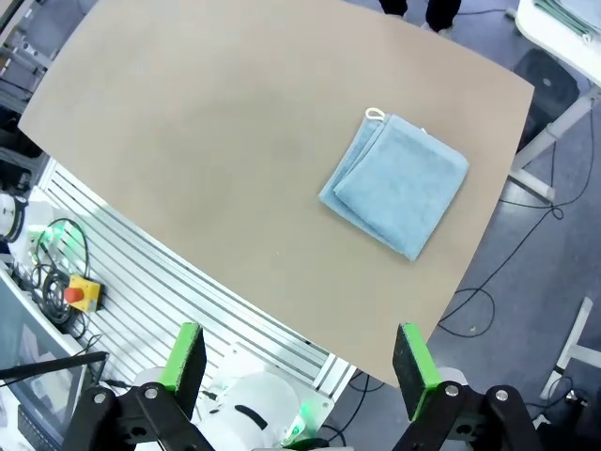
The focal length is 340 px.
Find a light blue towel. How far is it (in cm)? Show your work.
Pixel: (395, 182)
Endpoints: (347, 152), (443, 212)
Size in the image = sqrt((443 - 347)^2 + (212 - 152)^2) = 113 px
True size: about 17.8 cm
Distance = focal length * true size / size in the image = 340 * 17.8 / 113 = 53.6 cm
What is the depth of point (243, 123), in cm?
58.2
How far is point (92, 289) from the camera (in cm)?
70.2
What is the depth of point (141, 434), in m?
0.084
